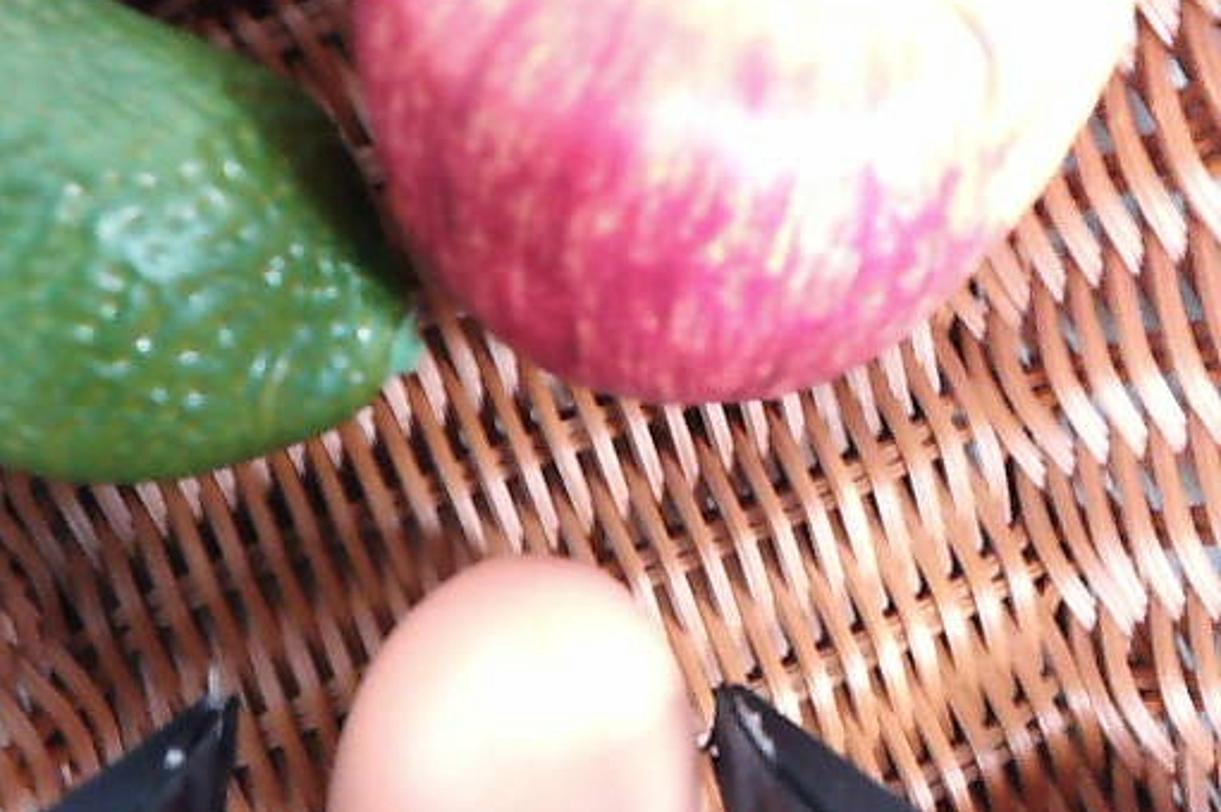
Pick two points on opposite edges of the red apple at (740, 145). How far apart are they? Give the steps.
Real span ≈ 6.0 cm
Edges: (378, 145), (1069, 145)
Span in pixels = 1069 - 378 = 691 px
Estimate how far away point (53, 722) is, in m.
0.144
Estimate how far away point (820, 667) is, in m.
0.154
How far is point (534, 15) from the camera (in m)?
0.082
